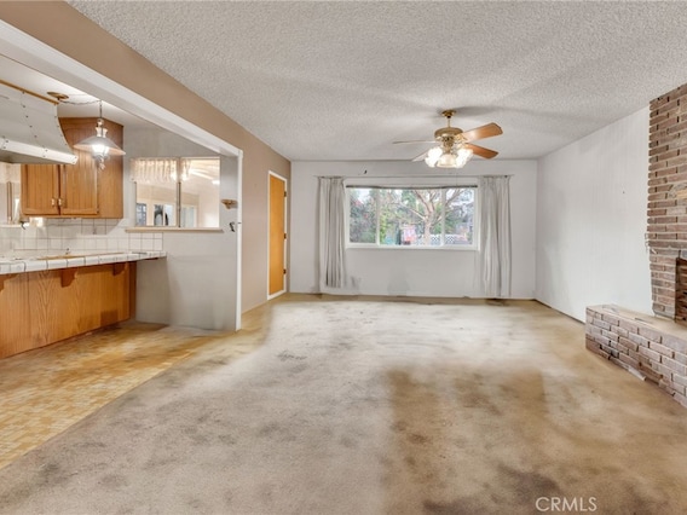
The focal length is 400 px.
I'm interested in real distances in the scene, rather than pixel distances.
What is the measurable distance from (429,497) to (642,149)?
162 inches

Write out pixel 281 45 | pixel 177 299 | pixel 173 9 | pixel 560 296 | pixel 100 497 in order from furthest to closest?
pixel 560 296, pixel 177 299, pixel 281 45, pixel 173 9, pixel 100 497

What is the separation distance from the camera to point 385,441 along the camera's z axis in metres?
2.14

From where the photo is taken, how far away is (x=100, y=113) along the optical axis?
4306 mm

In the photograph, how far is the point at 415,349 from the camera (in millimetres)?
3868

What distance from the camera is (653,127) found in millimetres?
3896

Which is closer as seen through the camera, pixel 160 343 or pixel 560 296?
pixel 160 343

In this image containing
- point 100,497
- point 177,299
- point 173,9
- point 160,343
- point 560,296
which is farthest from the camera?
point 560,296

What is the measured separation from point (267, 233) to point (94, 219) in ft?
7.66

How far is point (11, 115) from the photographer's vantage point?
10.5 ft

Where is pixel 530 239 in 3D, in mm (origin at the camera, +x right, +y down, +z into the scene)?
(3185, -300, 6967)

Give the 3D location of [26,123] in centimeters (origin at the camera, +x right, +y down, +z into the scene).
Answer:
(-270, -113, 330)

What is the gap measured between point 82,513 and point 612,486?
222cm

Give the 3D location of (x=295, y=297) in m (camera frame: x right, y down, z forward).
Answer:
(-0.82, 0.69, 6.81)

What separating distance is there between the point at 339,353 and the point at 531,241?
474cm

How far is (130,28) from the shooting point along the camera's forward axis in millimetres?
2529

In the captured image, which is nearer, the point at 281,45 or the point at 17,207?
the point at 281,45

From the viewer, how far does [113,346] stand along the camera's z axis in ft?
12.5

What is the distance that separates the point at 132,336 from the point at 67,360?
84 centimetres

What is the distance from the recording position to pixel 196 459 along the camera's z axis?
1920 millimetres

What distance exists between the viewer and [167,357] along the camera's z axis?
138 inches

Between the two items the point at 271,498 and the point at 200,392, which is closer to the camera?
the point at 271,498

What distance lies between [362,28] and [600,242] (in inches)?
157
